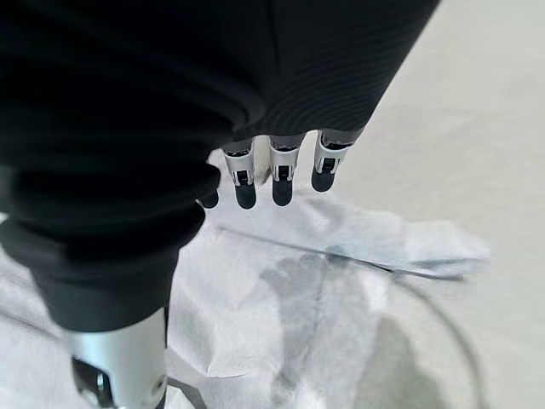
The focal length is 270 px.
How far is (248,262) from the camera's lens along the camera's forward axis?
0.29 meters

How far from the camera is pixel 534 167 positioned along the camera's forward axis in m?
0.26

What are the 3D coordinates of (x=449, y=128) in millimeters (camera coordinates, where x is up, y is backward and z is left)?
(106, -320, -225)

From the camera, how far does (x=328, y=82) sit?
0.233 ft

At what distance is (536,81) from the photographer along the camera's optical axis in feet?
0.98

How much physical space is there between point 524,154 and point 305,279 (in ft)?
0.84

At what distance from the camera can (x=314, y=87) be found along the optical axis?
7.3 centimetres

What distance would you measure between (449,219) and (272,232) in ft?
0.58

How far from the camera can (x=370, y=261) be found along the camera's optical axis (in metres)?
0.26

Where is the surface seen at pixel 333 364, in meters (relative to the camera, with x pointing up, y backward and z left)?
(-0.128, -0.235, -0.064)

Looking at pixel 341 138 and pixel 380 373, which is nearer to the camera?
pixel 341 138

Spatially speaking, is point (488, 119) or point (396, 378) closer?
point (396, 378)

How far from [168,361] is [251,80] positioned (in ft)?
0.94

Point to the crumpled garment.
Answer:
(299, 289)

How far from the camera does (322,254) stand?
10.98 inches

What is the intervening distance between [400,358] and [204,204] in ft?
0.70

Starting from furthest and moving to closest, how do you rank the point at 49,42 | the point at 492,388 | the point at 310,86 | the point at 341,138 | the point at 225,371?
the point at 225,371 → the point at 492,388 → the point at 341,138 → the point at 310,86 → the point at 49,42

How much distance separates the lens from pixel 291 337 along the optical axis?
25.1 cm
